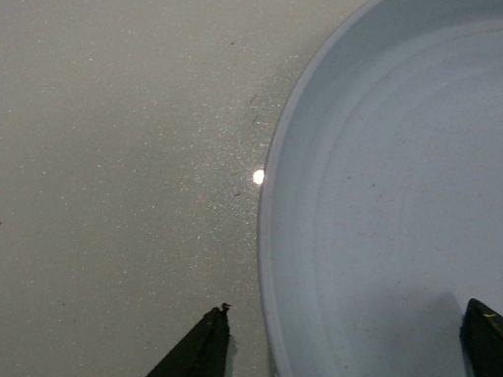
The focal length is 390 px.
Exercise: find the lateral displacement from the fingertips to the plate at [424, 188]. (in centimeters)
About 3.0 cm right.

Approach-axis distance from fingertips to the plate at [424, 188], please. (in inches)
1.3 in in the pointing direction.

